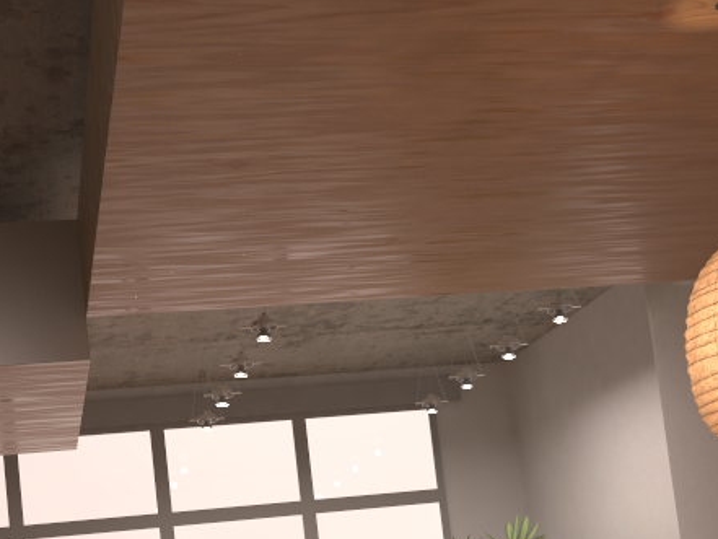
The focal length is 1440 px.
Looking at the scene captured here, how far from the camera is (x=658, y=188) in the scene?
16.3ft

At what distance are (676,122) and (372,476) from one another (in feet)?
20.6

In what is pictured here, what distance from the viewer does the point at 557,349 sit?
9769mm

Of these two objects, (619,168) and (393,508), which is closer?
(619,168)

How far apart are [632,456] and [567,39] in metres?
5.36

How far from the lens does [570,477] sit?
961 cm

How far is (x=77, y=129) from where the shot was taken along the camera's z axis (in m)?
5.45

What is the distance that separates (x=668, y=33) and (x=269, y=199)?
140cm

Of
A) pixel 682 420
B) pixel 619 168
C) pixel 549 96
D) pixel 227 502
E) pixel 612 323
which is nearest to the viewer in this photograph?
pixel 549 96

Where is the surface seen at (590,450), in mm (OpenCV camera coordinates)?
(1497, 1165, 9269)

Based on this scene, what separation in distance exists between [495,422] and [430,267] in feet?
17.0

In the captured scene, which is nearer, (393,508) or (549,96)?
(549,96)

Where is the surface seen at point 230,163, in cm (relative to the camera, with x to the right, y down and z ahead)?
(-37, -30, 423)

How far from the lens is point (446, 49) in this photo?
12.0 feet

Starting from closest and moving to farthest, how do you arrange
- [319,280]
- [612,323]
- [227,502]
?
1. [319,280]
2. [612,323]
3. [227,502]

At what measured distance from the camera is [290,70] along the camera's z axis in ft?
12.0

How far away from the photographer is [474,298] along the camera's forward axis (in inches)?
344

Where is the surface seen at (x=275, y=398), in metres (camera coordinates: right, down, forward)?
(-0.59, 0.91, 10.25)

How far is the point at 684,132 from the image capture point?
445 centimetres

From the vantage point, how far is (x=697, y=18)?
366cm

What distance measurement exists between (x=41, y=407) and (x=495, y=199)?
261 cm

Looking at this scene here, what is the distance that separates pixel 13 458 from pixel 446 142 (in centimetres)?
630

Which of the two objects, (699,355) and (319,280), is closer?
(699,355)
